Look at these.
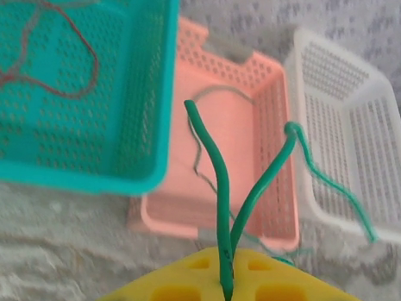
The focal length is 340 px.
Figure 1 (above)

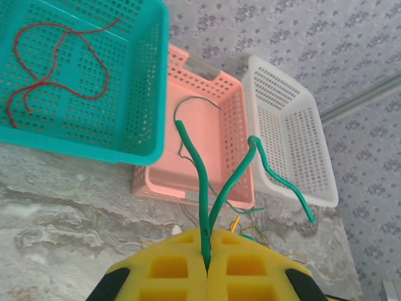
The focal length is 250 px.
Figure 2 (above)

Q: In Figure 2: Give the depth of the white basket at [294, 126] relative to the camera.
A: 0.718m
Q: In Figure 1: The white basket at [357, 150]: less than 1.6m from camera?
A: yes
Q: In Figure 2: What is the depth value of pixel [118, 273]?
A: 0.062m
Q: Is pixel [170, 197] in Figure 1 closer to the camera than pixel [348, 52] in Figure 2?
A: yes
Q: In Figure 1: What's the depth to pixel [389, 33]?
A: 0.632m
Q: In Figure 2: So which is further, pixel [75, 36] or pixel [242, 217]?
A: pixel [242, 217]
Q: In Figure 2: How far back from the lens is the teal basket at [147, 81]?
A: 0.420m
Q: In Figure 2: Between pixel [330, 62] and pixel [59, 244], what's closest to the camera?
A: pixel [59, 244]
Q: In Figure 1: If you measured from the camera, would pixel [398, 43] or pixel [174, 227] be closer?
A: pixel [174, 227]
